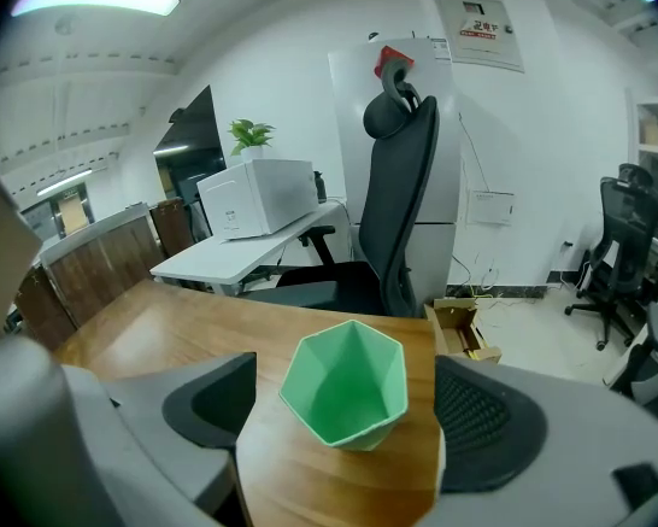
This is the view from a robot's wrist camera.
### Report the depth value at point 416,263. I need it in cm.
86.0

### Given point 265,318 and point 207,391, return the one closer to the camera.
point 207,391

### what is distance of point 203,214 to the camera
I need it in cm.
158.5

### What's the depth of point 415,251 in this frame? I need it in cm.
83.5

